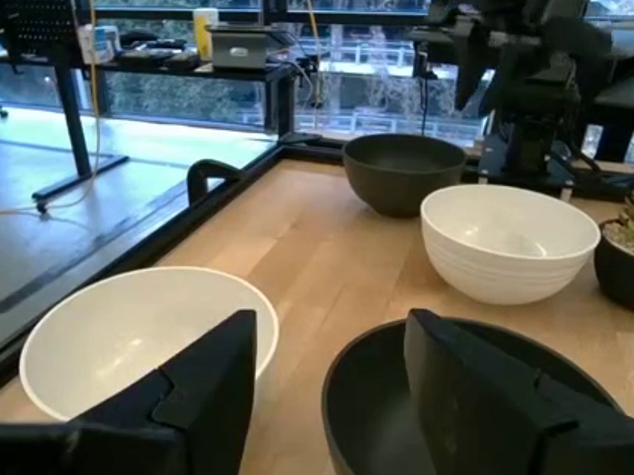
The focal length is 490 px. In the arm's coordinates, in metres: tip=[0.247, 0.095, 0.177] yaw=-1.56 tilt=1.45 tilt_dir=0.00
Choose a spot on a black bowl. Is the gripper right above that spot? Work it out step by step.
Black bowl: at (377, 443)
Where the gripper would land: below the image
Error right in the image ≈ 0.045 m
Error up in the image ≈ 0.123 m
Image right, in the arm's axes = (cos(yaw), sin(yaw)) = (cos(-1.56), sin(-1.56)) = (0.011, -1.000)
Image up, in the arm's axes = (-sin(yaw), cos(yaw)) = (1.000, 0.011)
Move = error right × image right + error up × image up = 0.045 × (0.011, -1.000) + 0.123 × (1.000, 0.011) = (0.123, -0.044) m
New position = tip + move = (0.247, 0.095) + (0.123, -0.044) = (0.370, 0.051) m
Distance to move = √(0.123² + (-0.044)²) = 0.131 m
Lined up (within 0.02 m)? 0.131 ≥ 0.02, so no
